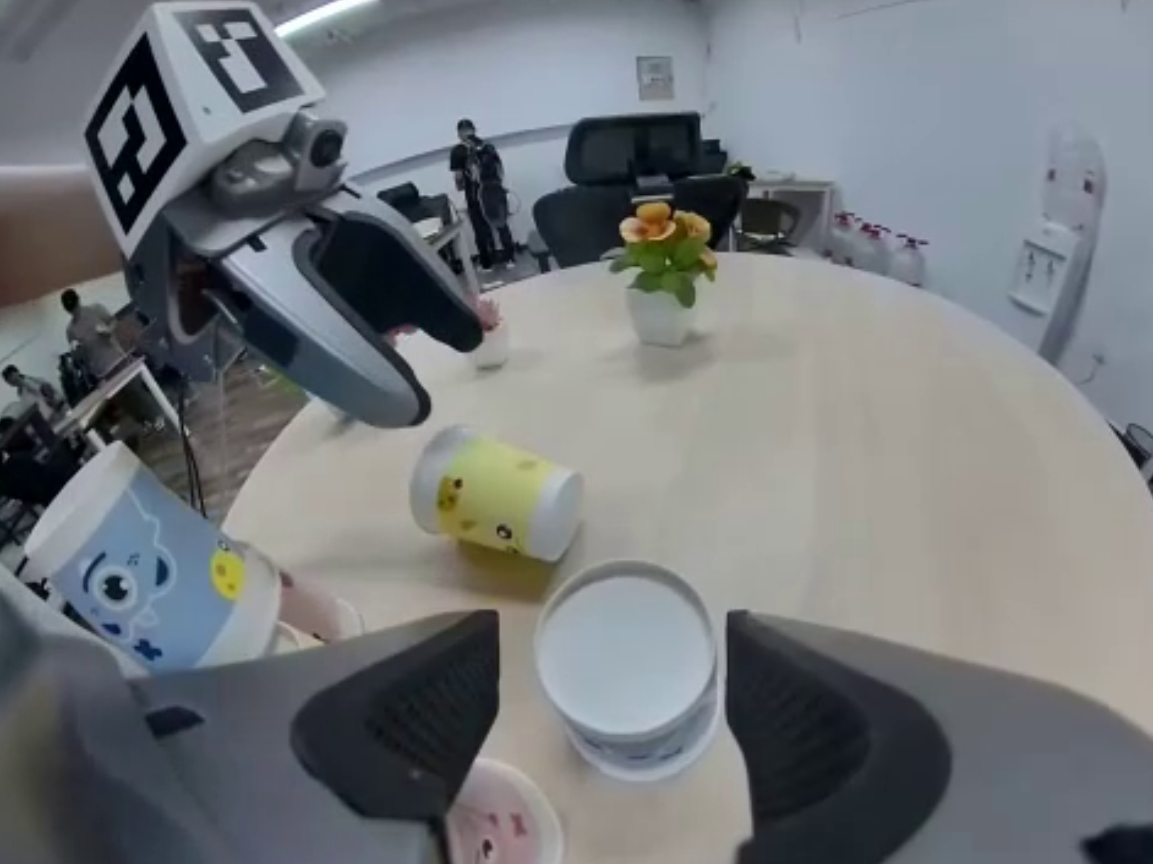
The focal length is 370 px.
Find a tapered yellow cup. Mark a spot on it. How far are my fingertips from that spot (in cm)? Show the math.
Where the fingertips would meet: pixel (587, 611), depth ≈ 10.7 cm
Tapered yellow cup: pixel (495, 498), depth ≈ 18.7 cm
Forward = object depth − fingertip depth = 18.7 − 10.7 = 8.0 cm
Right of the fingertips ≈ -5.3 cm
Down from the fingertips ≈ -2.2 cm
Distance = √(forward² + right² + down²) = √(8.0² + (-5.3)² + (-2.2)²) = 9.8 cm
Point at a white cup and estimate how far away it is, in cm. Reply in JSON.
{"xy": [632, 649], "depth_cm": 9.7}
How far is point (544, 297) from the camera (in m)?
0.606
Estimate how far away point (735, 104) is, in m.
3.138
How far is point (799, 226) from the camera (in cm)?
271.5
